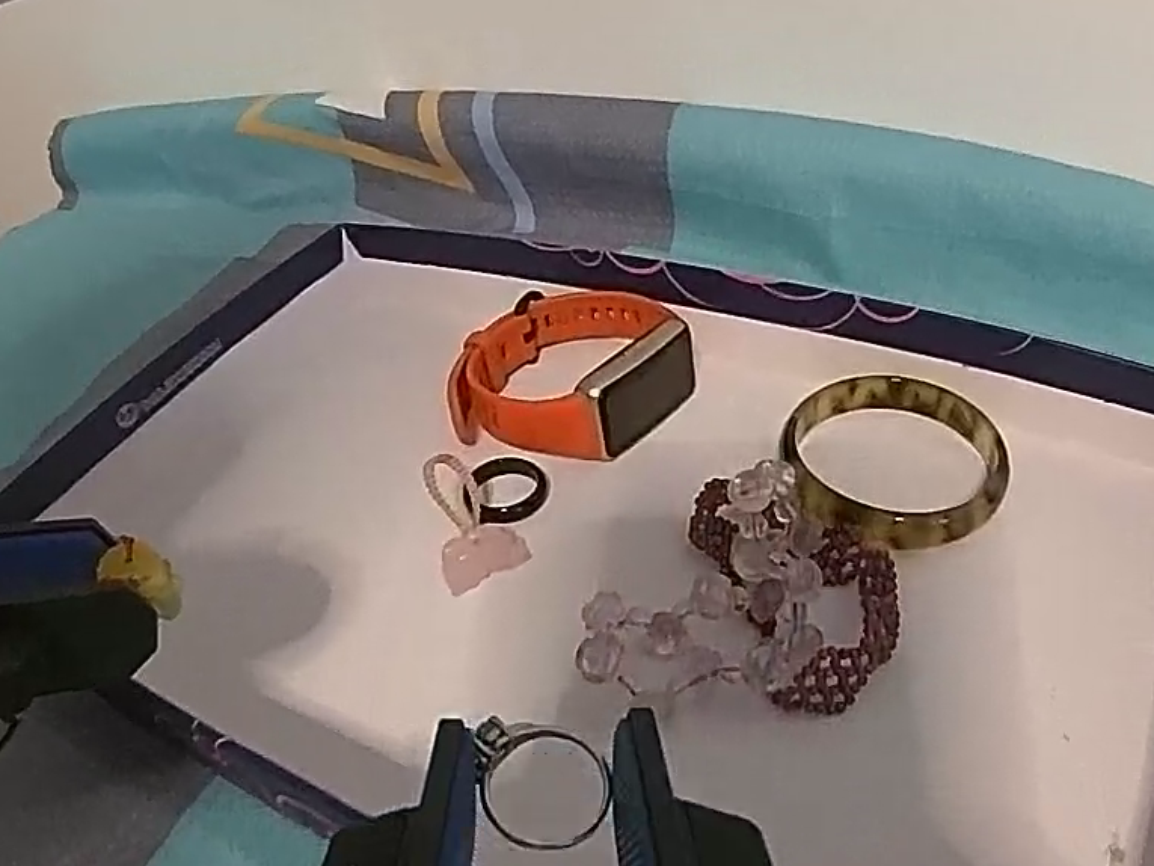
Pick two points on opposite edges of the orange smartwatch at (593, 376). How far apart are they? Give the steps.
Real size ≈ 6.9 cm
Endpoints: (450, 376), (694, 376)
Apparent size = 694 - 450 = 244 px
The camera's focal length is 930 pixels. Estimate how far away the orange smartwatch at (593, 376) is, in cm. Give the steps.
Depth = focal length * real size / apparent size = 930 * 6.9 / 244 = 26.3 cm
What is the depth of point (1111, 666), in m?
0.18
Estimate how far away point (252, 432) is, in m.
0.28
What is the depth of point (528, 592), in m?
0.22
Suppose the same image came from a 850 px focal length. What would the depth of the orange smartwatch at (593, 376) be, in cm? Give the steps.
Depth = focal length * real size / apparent size = 850 * 6.9 / 244 = 24.0 cm
